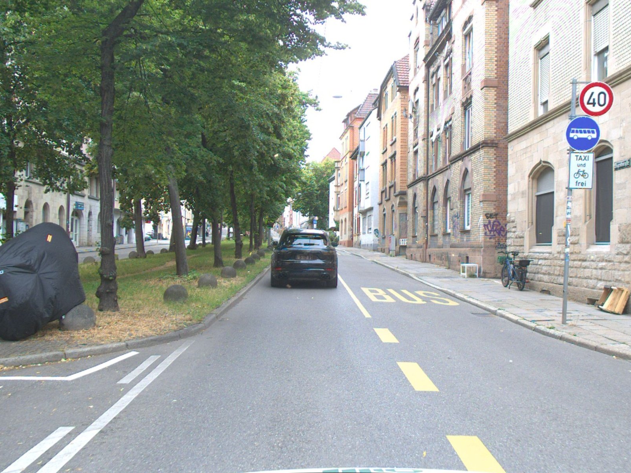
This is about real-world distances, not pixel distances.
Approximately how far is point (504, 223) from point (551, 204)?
20.2 feet

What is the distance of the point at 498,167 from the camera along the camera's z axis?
24126 millimetres

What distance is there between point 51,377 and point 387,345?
4.32m

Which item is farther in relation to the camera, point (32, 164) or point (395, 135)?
point (395, 135)

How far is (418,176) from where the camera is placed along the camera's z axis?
3921cm

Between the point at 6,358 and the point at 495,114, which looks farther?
the point at 495,114

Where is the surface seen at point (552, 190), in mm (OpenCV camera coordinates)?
(6760, -1239, 17947)

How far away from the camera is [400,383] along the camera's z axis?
6639mm

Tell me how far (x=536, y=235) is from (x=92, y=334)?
46.4 feet

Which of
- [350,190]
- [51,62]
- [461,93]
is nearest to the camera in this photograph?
[51,62]

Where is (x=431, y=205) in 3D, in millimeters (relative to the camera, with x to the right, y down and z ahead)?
(6436, -1643, 35085)

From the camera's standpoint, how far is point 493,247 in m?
24.1

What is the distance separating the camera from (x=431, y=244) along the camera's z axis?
35.0 metres

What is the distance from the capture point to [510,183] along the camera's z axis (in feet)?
68.7

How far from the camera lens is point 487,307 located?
14770 mm

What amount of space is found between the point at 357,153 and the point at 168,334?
62.0 metres

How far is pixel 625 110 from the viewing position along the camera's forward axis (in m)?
13.4

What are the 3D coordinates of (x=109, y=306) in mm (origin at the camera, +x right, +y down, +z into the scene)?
(-3317, 1082, 10429)

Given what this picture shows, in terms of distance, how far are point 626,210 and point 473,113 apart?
13.1 metres

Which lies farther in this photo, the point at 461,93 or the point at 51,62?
the point at 461,93

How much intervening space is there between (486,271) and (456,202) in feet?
17.5

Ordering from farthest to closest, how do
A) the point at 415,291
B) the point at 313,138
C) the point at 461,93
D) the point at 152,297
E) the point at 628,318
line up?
1. the point at 313,138
2. the point at 461,93
3. the point at 415,291
4. the point at 152,297
5. the point at 628,318

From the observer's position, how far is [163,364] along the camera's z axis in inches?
298
